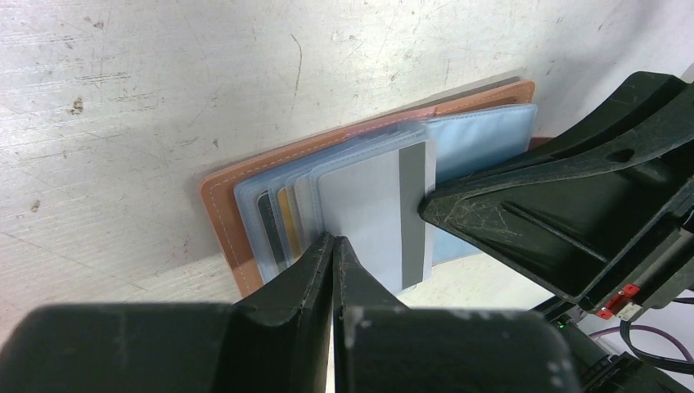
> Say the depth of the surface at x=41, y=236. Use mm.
109 millimetres
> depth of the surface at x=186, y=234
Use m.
0.133 metres
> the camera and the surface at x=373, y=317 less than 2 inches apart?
Yep
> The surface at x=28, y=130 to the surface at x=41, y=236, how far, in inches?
1.4 inches
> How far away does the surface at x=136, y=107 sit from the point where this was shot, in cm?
10.3 centimetres
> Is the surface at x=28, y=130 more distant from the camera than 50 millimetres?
Yep
